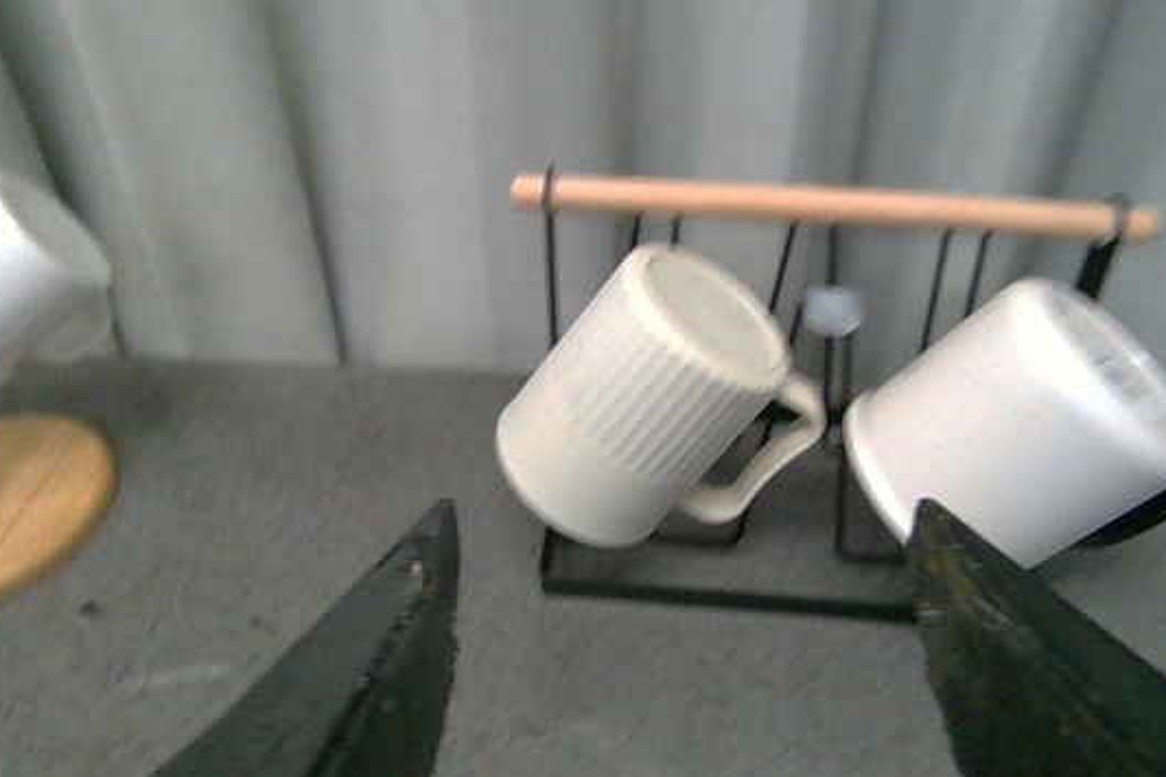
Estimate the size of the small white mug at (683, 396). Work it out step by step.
Actual size ≈ 11.7 cm
Endpoints: (571, 537), (758, 303)
Apparent size = √((758 - 571)² + (537 - 303)²) = 300 px
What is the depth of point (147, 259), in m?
0.49
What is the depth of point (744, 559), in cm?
40.8
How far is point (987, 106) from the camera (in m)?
0.43
